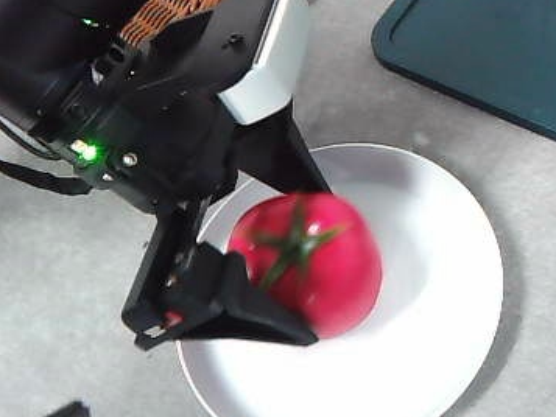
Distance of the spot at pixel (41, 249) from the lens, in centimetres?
~49.1 centimetres.
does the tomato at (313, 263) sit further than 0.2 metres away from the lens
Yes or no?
Yes.
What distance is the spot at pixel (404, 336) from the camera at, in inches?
~14.5 inches.
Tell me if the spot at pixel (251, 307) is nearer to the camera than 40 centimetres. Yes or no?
Yes.
